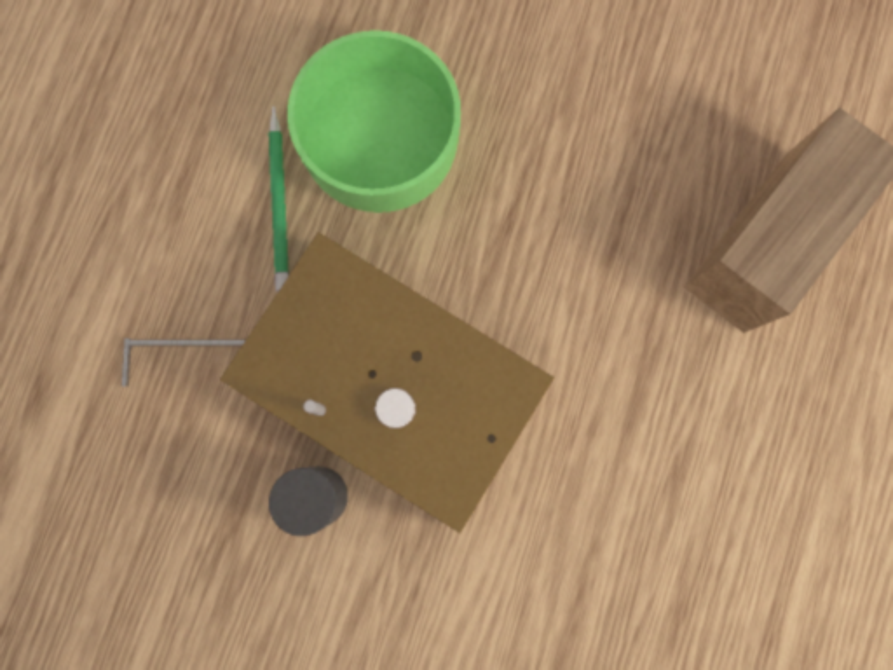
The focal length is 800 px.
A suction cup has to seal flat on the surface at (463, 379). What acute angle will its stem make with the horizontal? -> About 90 deg.
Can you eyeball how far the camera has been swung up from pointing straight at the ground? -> About 8 deg.
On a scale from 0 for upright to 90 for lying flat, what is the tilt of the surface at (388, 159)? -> About 90 deg.
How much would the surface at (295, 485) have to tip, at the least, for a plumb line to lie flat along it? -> About 90 deg.
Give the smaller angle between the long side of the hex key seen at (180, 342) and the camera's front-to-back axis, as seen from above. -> About 89 deg.
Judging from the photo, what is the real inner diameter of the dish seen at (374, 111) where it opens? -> About 103 mm.
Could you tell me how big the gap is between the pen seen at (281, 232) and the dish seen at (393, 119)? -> About 12 mm.
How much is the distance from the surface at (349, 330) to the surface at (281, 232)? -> About 94 mm.
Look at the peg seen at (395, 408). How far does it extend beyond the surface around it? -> About 11 mm.
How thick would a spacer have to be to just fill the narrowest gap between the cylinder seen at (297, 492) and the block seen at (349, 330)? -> About 12 mm.
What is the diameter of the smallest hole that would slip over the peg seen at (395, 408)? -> About 22 mm.
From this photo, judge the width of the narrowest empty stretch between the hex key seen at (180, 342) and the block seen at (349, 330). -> About 5 mm.
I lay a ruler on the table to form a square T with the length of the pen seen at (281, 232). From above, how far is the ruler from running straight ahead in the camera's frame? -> About 86 deg.
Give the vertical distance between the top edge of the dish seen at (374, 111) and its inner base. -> About 40 mm.
